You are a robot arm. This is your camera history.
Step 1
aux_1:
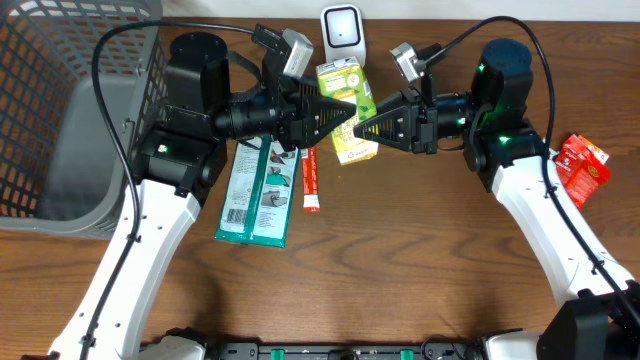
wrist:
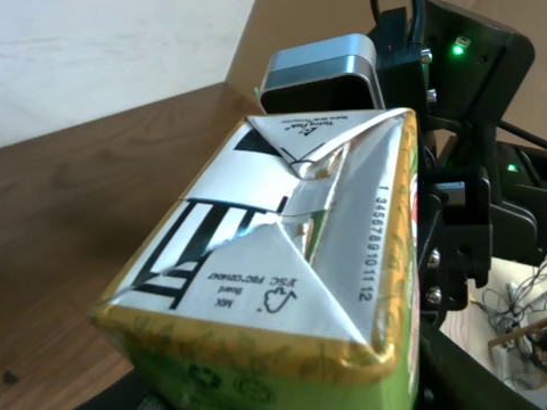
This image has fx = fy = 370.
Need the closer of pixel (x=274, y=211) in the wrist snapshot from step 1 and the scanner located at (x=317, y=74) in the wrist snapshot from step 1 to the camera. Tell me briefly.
pixel (x=274, y=211) in the wrist snapshot from step 1
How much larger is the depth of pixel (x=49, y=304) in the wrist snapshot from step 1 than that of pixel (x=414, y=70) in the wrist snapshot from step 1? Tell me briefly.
About 0.311 m.
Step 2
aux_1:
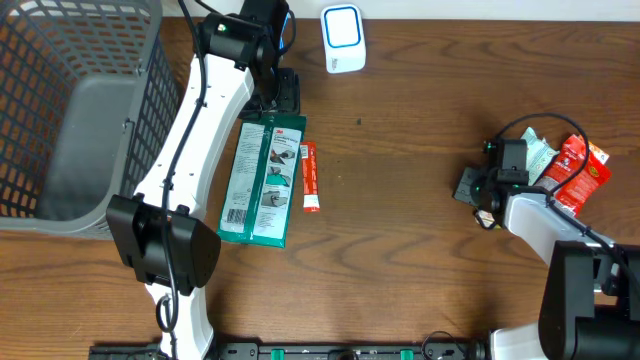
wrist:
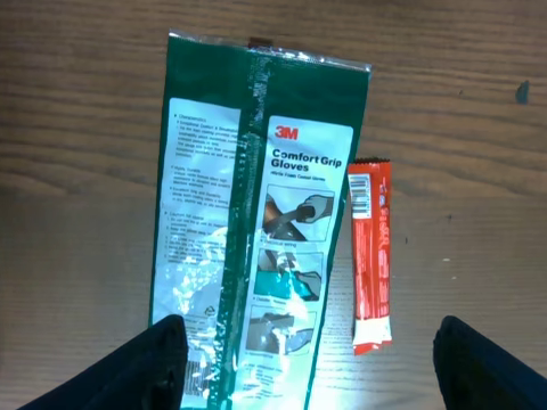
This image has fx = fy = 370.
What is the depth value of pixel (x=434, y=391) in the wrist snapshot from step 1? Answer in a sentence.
I'd say 0.072 m.
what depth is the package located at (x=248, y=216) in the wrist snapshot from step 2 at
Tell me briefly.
About 0.268 m from the camera.
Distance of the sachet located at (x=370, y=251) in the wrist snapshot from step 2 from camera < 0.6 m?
Yes.
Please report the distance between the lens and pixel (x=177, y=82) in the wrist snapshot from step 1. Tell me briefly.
0.836 m.
